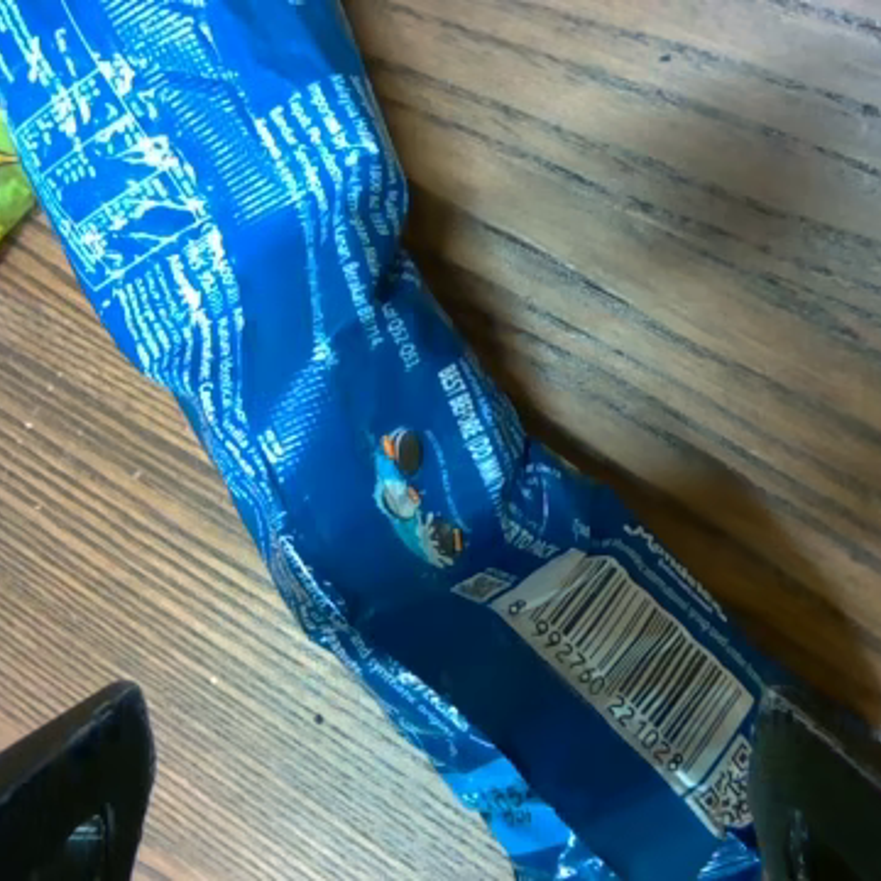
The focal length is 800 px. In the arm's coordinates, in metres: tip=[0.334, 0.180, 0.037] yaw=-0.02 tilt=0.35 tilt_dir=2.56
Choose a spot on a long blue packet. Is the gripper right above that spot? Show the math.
Long blue packet: pixel (537, 639)
Going straight down, the gripper lands at: (444, 725)
Error right in the picture ≈ 0.009 m
Error up in the picture ≈ 0.007 m
Picture right, in the arm's axes = (cos(yaw), sin(yaw)) = (cos(-0.02), sin(-0.02)) = (1.000, -0.020)
Picture up, in the arm's axes = (-sin(yaw), cos(yaw)) = (0.020, 1.000)
Move = error right · picture right + error up · picture up = 0.009 · (1.000, -0.020) + 0.007 · (0.020, 1.000) = (0.009, 0.007) m
Goal = tip + move = (0.334, 0.180) + (0.009, 0.007) = (0.343, 0.187) m
Length of the move = √(0.009² + 0.007²) = 0.011 m
Lined up (within 0.02 m)? 0.011 < 0.02, so yes
